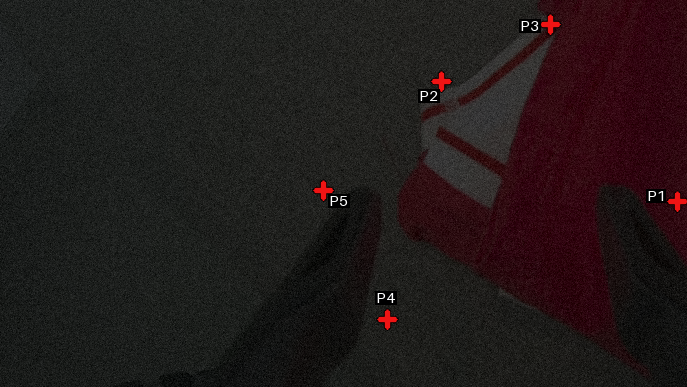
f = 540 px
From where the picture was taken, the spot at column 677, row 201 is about 11.9cm away.
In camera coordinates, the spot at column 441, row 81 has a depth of 19.1cm.
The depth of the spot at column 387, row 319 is 19.5cm.
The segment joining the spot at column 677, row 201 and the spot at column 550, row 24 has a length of 7.9cm.
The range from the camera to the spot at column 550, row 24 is 17.0cm.
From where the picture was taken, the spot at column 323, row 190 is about 21.5cm away.
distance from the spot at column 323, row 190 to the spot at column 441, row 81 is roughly 6.2cm
